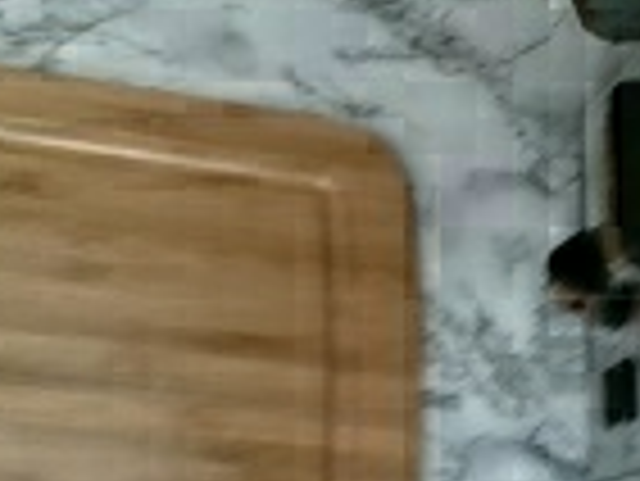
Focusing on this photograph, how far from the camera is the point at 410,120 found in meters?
0.43

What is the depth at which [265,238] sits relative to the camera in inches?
15.64

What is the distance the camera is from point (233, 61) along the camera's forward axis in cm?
42.8

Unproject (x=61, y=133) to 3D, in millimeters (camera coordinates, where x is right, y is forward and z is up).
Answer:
(-70, 398, 29)

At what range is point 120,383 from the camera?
385mm

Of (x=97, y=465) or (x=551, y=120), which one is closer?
(x=97, y=465)

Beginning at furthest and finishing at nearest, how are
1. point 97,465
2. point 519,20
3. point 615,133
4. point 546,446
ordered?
point 519,20 > point 546,446 > point 97,465 > point 615,133

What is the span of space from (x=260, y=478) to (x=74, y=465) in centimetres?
4.9

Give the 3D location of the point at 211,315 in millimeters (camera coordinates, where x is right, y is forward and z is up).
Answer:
(-30, 391, -21)

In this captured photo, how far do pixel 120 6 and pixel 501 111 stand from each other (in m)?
0.12

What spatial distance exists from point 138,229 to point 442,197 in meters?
0.09

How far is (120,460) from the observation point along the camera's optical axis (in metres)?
0.38

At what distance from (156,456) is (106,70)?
0.12 metres

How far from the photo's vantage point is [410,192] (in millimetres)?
422

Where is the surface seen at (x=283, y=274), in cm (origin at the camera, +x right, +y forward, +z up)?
(-1.0, 39.6, -1.0)

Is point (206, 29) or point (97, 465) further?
point (206, 29)

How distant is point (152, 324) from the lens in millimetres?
389

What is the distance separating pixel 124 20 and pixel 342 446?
14.3cm

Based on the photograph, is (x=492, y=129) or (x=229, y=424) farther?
(x=492, y=129)

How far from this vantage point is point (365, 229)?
0.40m

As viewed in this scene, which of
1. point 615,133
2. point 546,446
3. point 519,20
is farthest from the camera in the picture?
point 519,20

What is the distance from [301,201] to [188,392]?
0.06m

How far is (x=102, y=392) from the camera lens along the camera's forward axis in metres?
0.38
